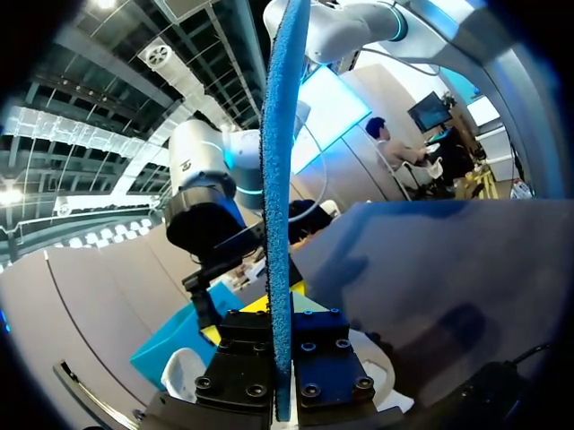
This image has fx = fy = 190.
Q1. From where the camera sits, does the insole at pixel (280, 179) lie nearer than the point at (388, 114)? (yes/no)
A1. yes

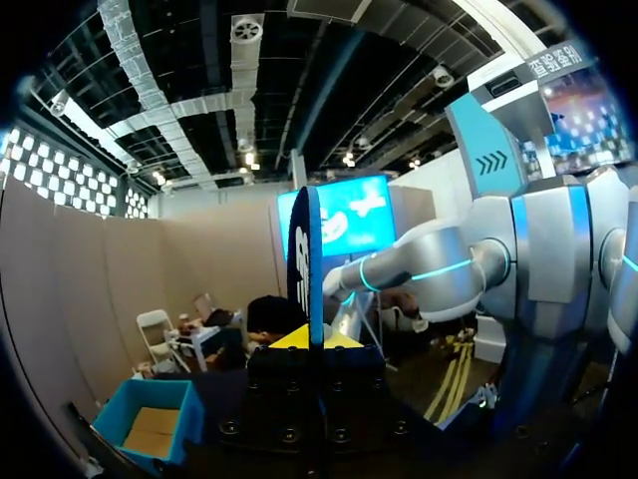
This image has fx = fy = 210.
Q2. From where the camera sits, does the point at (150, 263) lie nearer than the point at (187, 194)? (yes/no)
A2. yes

